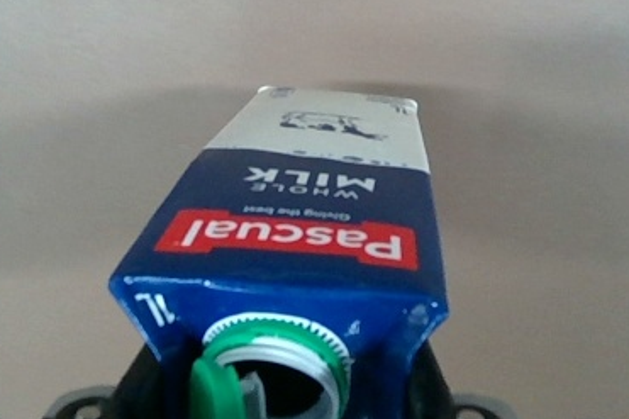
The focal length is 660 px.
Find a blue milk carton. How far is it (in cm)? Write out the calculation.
Location: (280, 285)
Edge pixels: (129, 314), (444, 300)
Apparent size = sqrt((444 - 129)**2 + (314 - 300)**2) = 315 px
True size ~ 6.2 cm
Distance from the camera = focal length * true size / apparent size = 660 * 6.2 / 315 = 13.0 cm
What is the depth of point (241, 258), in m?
0.13
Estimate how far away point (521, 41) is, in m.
0.40
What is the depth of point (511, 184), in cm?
41.6
